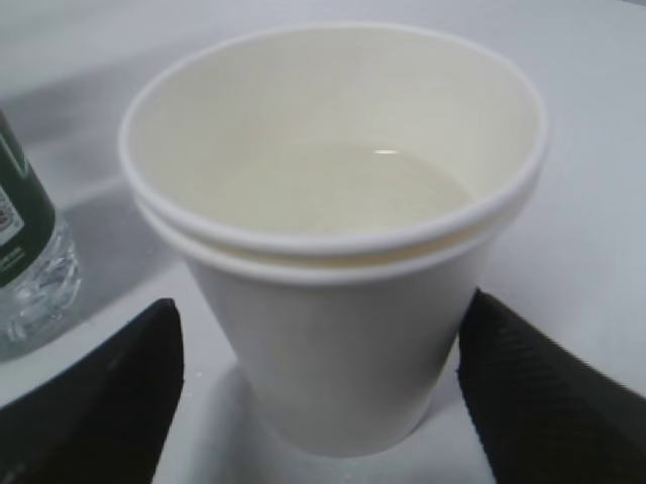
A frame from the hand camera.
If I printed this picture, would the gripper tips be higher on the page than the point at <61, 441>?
yes

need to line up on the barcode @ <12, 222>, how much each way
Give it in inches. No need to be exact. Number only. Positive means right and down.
(-3, -1)

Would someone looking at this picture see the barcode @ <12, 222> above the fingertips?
yes

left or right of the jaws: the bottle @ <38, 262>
left

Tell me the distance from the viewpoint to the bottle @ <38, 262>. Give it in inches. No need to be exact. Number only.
6

